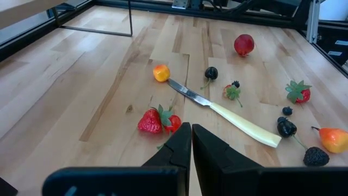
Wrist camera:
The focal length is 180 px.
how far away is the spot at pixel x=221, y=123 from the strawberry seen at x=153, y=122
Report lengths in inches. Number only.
4.2
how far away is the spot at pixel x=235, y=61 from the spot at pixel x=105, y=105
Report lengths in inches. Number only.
11.8
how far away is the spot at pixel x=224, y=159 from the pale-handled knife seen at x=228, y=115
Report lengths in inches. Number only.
8.5
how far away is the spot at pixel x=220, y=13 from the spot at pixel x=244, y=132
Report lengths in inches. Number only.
19.9
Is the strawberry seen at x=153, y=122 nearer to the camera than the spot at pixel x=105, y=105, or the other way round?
strawberry seen at x=153, y=122
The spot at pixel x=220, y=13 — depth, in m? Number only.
0.619
